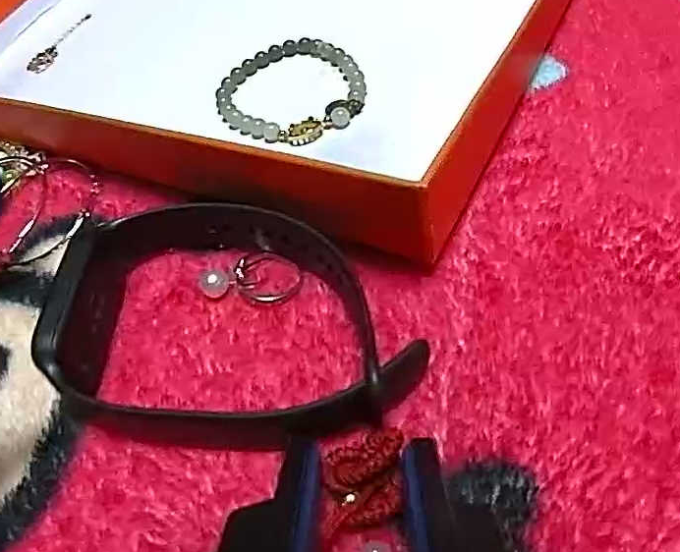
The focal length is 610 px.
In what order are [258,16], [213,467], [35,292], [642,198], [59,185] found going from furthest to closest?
[258,16], [59,185], [35,292], [642,198], [213,467]

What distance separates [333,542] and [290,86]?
6.03 inches

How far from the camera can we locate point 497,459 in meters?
0.122

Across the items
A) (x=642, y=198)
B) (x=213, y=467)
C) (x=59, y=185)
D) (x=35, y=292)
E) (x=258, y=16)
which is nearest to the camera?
(x=213, y=467)

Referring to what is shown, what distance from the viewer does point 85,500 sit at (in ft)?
0.432

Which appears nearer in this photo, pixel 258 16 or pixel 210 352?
pixel 210 352

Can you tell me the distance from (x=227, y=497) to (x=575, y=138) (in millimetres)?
142

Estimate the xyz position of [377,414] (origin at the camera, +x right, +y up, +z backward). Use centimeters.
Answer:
(0.8, -3.1, -13.1)

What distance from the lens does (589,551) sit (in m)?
0.105

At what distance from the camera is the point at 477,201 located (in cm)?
16.5

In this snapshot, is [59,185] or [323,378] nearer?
[323,378]

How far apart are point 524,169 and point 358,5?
0.112 m

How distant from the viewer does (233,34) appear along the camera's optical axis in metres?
0.238

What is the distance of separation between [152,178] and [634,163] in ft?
0.496

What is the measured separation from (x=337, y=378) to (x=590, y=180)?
9.2 cm

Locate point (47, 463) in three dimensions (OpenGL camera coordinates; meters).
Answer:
(-0.078, -0.048, -0.140)

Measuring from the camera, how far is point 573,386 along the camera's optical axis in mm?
128

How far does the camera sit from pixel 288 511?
0.095 m

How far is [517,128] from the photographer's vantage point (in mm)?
180

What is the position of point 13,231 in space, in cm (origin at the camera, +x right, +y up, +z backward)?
(-12.1, 1.8, -20.0)

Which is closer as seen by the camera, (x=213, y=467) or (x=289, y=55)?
(x=213, y=467)

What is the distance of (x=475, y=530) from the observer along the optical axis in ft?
0.298

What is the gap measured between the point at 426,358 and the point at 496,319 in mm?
20
